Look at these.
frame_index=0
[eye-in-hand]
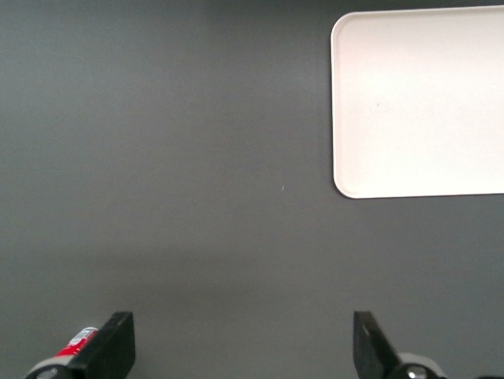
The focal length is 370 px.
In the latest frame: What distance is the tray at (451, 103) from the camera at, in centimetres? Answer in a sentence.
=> Seen from the camera, the tray at (451, 103) lies at a depth of 53.4 cm.
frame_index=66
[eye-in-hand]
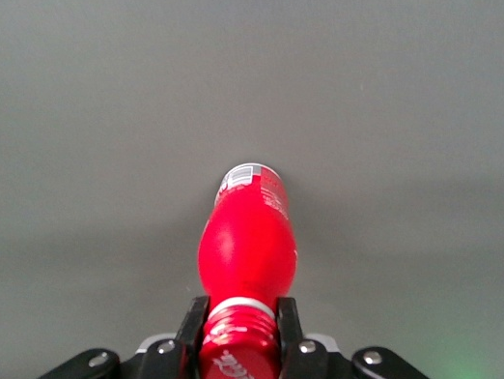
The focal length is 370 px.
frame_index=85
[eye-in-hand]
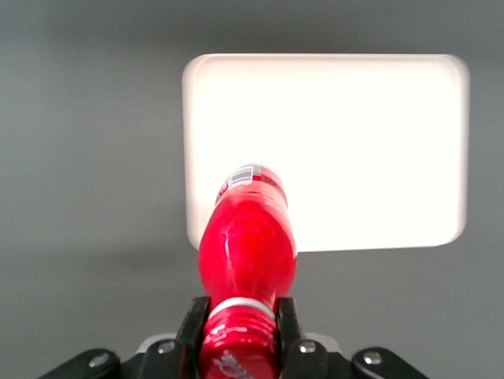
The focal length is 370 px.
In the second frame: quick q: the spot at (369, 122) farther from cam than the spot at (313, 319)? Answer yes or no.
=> no
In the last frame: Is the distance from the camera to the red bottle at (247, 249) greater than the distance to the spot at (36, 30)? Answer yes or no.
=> no
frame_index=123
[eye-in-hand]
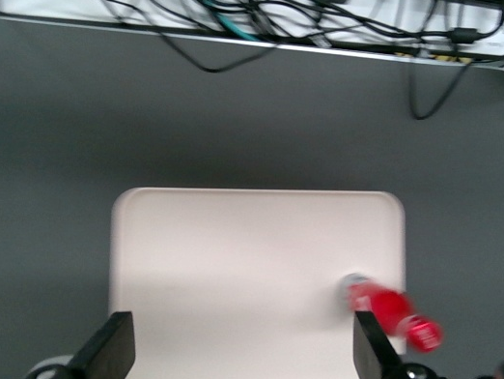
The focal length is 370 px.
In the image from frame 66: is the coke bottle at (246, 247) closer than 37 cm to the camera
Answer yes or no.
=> yes
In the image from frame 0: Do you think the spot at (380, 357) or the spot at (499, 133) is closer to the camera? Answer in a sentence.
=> Comparing the spot at (380, 357) and the spot at (499, 133), the smaller distance from the camera belongs to the spot at (380, 357).
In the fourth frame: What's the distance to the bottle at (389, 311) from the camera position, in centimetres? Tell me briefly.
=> The bottle at (389, 311) sits 38.5 cm from the camera.
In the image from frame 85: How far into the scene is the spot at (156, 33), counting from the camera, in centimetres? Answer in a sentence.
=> From the lens, the spot at (156, 33) is about 48.5 cm away.
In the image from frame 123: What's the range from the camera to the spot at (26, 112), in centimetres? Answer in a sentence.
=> The camera sees the spot at (26, 112) at a depth of 46.7 cm.
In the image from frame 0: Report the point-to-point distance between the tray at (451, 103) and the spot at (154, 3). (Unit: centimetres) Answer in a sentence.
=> Measured in 3D, the distance from the tray at (451, 103) to the spot at (154, 3) is 45.5 cm.
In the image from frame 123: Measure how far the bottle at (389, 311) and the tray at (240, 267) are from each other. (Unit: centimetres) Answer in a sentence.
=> The bottle at (389, 311) and the tray at (240, 267) are 19.0 cm apart.
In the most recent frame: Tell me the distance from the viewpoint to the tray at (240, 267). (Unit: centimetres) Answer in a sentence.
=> The estimated depth of the tray at (240, 267) from the camera is 48.3 cm.
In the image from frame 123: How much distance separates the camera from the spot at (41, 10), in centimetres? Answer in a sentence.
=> The estimated depth of the spot at (41, 10) from the camera is 48.0 cm.
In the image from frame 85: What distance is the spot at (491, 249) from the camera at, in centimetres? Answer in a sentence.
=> As far as I can tell, the spot at (491, 249) is 54.2 cm from the camera.
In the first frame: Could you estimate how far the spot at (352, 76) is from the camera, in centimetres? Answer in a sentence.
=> In camera coordinates, the spot at (352, 76) has a depth of 53.7 cm.
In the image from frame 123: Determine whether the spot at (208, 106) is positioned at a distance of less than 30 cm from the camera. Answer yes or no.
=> no
